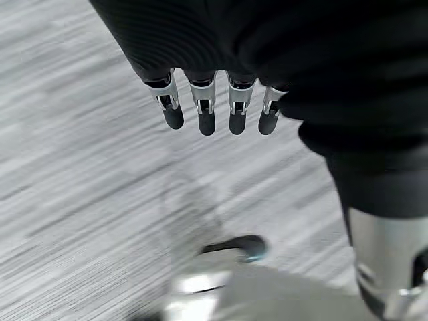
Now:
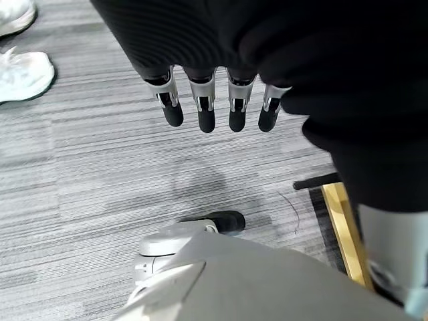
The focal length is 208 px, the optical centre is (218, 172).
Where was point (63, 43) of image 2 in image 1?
hidden
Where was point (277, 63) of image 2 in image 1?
on the gripper
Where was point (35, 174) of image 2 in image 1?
[150, 188]
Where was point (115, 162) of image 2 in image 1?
[220, 158]
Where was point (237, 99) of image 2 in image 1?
on the gripper
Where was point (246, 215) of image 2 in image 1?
hidden
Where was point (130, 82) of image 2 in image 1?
hidden
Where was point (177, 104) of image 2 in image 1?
on the gripper
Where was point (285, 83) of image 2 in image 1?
on the gripper
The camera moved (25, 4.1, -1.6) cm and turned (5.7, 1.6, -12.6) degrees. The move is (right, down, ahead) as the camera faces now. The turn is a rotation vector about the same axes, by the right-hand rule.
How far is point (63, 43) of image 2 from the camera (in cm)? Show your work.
Same point in image 1: hidden, so can't triangulate
Depth by eye ≈ 55.7 cm
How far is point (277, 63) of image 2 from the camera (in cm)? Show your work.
Same point in image 1: it moves with the camera, so can't triangulate
Depth by eye ≈ 6.0 cm
